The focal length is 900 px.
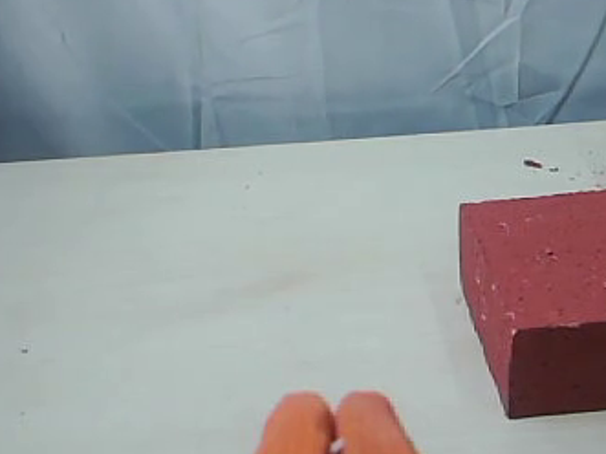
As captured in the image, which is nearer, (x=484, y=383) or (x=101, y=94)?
(x=484, y=383)

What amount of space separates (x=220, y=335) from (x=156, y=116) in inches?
11.87

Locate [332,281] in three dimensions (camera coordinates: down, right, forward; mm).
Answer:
(31, 17, 515)

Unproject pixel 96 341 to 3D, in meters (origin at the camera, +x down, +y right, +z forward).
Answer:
(0.061, -0.110, 0.484)

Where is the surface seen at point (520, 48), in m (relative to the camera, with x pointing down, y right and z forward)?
(-0.141, 0.172, 0.707)

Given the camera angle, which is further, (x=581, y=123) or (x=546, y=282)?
(x=581, y=123)

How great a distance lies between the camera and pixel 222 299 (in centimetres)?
50.9

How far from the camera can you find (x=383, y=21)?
2.275 feet

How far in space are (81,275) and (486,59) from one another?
36.2 centimetres

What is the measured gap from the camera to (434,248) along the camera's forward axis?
539mm

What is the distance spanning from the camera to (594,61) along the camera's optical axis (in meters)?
0.713

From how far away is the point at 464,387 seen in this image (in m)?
0.425

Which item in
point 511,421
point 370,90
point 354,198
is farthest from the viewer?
point 370,90

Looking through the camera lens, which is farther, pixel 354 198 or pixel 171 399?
pixel 354 198

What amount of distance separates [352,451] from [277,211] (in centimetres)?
50.1

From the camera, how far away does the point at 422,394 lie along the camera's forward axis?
42.3 cm

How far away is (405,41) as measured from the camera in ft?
2.302

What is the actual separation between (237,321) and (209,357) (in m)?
0.033

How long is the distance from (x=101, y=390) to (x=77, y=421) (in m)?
0.023

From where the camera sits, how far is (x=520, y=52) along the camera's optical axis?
0.708 metres

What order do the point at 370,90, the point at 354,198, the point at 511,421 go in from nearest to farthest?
the point at 511,421, the point at 354,198, the point at 370,90

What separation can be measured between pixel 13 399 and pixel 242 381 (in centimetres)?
11.2

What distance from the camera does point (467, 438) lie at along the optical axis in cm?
39.5
